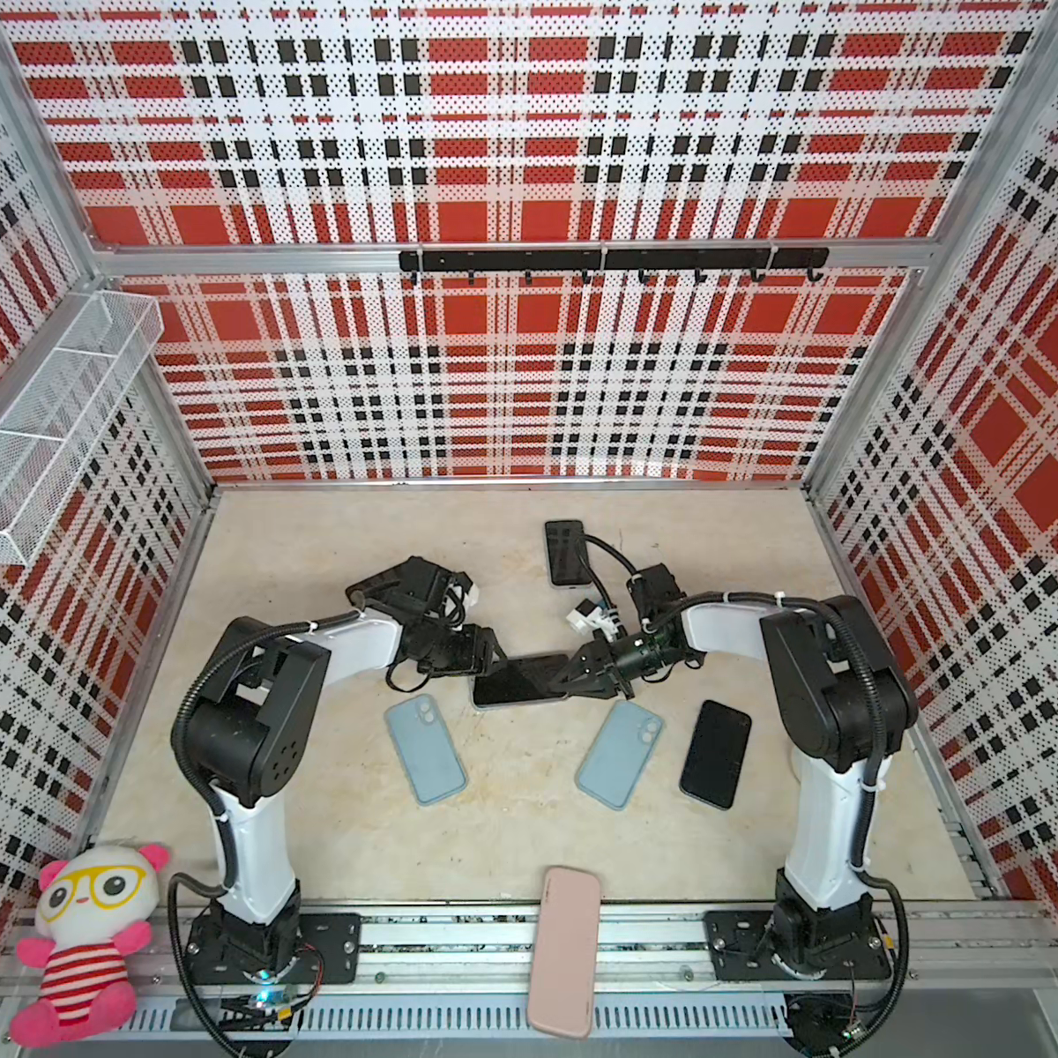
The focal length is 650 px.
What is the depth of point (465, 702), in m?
0.955
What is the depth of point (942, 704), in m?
0.943
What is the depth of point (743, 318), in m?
1.014
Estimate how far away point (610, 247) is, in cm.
90.6
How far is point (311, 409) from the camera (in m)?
1.158
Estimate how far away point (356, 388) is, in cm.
112.0
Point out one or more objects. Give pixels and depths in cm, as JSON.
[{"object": "black phone", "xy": [715, 755], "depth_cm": 89.8}, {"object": "black hook rail", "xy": [525, 261], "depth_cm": 88.3}, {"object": "white wire basket", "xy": [1, 509], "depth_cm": 69.4}, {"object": "pink phone case", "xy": [565, 954], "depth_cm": 72.9}, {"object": "pink plush toy", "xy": [94, 905], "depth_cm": 71.9}]
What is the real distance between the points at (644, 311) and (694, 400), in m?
0.218
